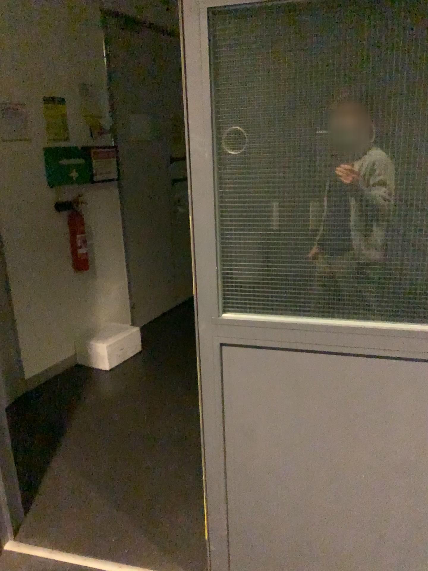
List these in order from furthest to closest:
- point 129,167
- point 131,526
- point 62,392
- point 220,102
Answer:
1. point 129,167
2. point 62,392
3. point 131,526
4. point 220,102

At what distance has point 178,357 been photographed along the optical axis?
359 cm

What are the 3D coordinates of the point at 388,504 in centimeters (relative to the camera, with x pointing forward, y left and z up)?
(141, -52, -67)

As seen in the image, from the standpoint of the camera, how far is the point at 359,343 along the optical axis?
4.27ft

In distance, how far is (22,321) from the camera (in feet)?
9.96

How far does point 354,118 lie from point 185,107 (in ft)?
1.41

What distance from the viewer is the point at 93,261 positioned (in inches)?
143

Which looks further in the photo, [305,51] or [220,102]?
[220,102]

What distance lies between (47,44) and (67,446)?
2.44m

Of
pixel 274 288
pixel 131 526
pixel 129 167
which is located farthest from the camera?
pixel 129 167

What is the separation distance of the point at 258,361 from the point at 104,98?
284 cm

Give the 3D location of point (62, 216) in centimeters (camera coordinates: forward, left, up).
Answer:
(326, 103, 43)

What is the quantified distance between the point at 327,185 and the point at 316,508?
99 centimetres

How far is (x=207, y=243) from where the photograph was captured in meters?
1.34

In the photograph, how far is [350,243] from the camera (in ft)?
4.11

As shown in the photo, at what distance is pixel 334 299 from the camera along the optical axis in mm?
1308

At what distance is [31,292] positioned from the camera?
3.09 m

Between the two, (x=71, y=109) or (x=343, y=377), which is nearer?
(x=343, y=377)

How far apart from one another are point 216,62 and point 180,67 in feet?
0.30

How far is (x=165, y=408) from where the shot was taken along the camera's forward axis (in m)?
2.88

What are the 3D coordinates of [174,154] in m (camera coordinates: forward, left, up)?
(4.50, 0.37, 1.18)

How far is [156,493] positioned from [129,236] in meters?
2.29

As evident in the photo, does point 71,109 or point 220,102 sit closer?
point 220,102
